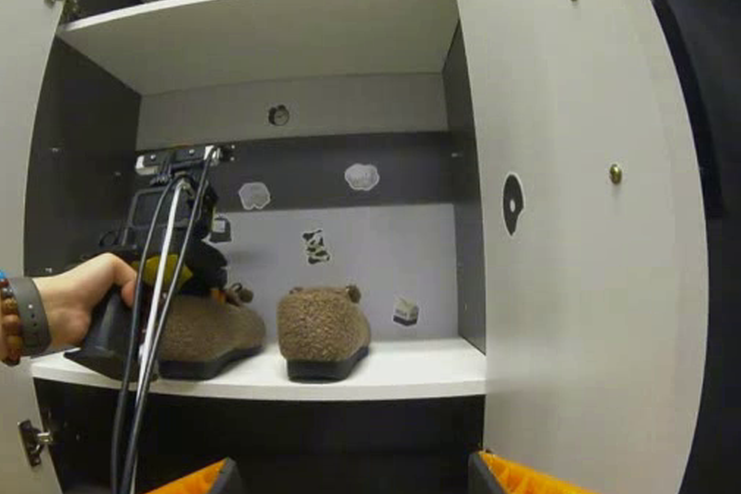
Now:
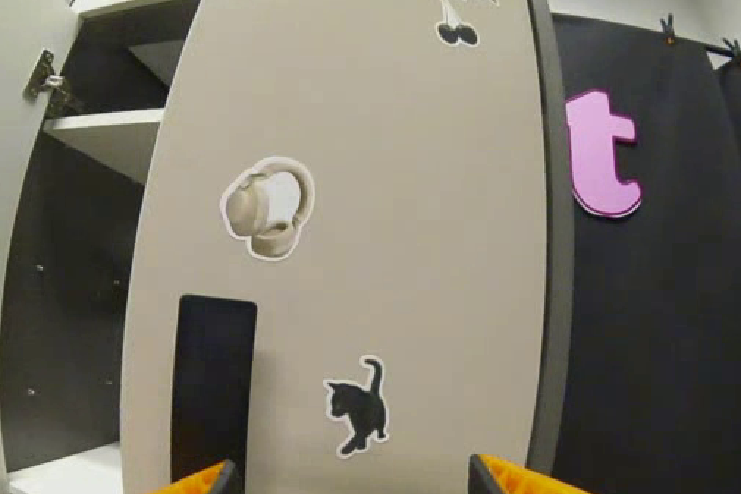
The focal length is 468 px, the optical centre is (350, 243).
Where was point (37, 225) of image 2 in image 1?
[53, 112]
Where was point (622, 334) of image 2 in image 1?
hidden
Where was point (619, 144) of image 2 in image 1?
hidden
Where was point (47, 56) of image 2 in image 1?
out of view
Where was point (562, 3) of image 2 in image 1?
out of view
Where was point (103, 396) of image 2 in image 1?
hidden
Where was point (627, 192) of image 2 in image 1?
hidden
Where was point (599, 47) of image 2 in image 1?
out of view
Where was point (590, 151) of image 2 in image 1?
hidden
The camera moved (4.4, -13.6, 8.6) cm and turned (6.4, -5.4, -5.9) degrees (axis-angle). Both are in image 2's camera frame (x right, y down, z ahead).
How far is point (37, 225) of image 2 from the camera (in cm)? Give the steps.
Same point in image 1: (53, 112)
Lens distortion: too large to triangulate
Estimated depth ≈ 42.6 cm
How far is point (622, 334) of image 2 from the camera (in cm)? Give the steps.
Same point in image 1: hidden, so can't triangulate
Estimated depth ≈ 67.6 cm
